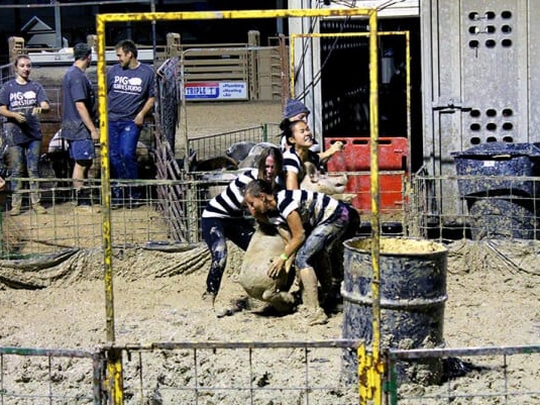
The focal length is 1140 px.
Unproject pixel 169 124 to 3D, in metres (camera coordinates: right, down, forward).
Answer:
(-1.13, -0.87, 12.73)

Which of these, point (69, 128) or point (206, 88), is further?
point (206, 88)

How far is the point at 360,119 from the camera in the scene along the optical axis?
16.7 m

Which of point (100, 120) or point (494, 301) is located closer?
point (100, 120)

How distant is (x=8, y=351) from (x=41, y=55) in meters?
11.5

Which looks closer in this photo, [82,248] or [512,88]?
[82,248]

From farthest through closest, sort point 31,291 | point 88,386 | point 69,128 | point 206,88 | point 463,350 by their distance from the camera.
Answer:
1. point 206,88
2. point 69,128
3. point 31,291
4. point 88,386
5. point 463,350

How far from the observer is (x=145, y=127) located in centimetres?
1264

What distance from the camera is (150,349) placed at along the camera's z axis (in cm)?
516

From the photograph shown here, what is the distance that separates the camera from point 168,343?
5102 mm

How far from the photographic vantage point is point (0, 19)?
89.2 ft

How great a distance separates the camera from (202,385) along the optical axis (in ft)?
22.0

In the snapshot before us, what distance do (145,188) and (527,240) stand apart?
3.94 metres

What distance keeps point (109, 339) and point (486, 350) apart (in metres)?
1.71

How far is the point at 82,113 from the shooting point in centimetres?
1173

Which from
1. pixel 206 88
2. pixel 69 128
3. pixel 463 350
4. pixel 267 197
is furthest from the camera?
pixel 206 88

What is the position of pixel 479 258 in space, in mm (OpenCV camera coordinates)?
(1834, 485, 9938)

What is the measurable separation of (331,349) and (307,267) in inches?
40.5

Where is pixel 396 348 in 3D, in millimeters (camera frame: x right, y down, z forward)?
(737, 855, 6643)

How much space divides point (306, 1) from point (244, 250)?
5.31 meters

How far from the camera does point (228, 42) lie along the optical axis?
26.5 metres

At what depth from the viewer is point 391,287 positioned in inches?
260

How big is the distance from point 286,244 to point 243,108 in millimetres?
14392
